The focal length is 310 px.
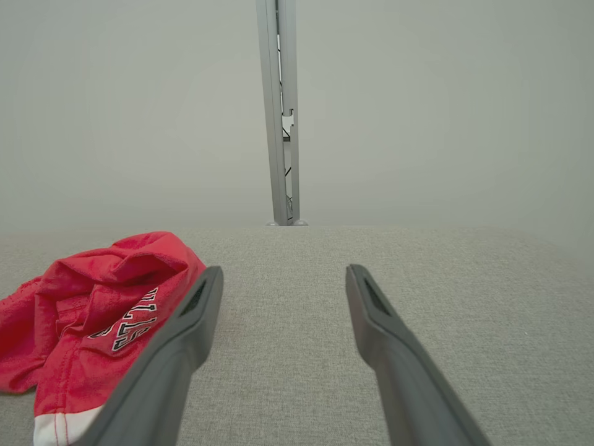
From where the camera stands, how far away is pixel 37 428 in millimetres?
162

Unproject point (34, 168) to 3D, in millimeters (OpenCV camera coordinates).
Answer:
(-677, -141, 749)

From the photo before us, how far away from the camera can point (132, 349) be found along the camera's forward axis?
203 millimetres

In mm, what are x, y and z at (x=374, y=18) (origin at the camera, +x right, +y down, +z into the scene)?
(141, -378, 601)

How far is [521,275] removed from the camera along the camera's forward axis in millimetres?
344

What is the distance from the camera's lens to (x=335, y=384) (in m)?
0.216

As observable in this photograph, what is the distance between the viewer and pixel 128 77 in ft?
2.148

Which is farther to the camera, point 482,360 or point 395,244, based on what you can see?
point 395,244

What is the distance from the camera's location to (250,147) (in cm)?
71.4

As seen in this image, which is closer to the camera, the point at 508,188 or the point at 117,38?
the point at 117,38

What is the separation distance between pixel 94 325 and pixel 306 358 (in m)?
0.160

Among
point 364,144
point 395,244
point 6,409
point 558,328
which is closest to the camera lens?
point 6,409

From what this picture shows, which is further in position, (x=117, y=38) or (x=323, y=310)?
(x=117, y=38)

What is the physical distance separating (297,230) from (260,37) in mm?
410

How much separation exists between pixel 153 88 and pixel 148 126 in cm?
8.4

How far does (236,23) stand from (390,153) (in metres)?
0.409

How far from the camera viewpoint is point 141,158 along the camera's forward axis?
28.76 inches

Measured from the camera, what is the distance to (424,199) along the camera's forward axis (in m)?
0.745

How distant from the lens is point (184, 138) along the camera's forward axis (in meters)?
0.708

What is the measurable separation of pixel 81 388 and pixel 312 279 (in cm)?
22.4

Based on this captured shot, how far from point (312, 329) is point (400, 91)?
563 millimetres

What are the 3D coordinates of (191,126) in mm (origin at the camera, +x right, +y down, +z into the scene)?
(-241, -217, 697)

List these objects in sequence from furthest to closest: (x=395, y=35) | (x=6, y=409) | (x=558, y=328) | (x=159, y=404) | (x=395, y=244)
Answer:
(x=395, y=35)
(x=395, y=244)
(x=558, y=328)
(x=6, y=409)
(x=159, y=404)
